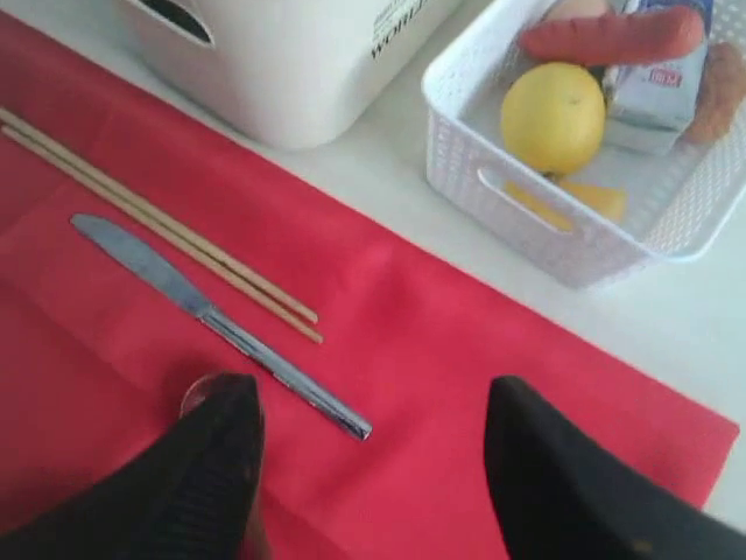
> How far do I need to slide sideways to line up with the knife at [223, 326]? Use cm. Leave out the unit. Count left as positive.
8.0
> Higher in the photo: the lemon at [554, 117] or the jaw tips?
the lemon at [554, 117]
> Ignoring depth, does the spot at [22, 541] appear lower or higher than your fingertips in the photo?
lower
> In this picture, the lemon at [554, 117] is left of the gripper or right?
right
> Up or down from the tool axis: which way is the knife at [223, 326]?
down
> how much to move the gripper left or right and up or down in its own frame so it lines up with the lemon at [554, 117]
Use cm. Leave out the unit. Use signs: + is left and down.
-9.7, -3.7
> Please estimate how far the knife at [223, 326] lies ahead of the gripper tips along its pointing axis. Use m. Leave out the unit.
0.180
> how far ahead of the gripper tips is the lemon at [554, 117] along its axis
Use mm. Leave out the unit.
209
